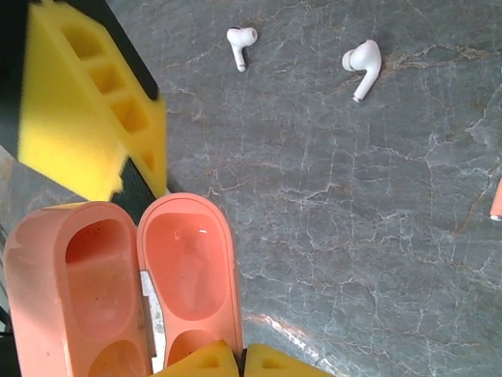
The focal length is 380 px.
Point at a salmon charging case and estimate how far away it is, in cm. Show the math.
Pixel: (77, 258)
Endpoints: (15, 334), (237, 299)
Apparent span = √((237 - 15)² + (334 - 299)²) = 225 px
True span ≈ 5.0 cm
Depth = focal length × true span / apparent span = 380 × 5.0 / 225 = 8.4 cm
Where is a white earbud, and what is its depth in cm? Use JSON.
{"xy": [242, 38], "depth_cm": 27.8}
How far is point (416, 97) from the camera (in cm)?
20.6
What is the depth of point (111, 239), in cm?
8.6
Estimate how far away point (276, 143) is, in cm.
26.6
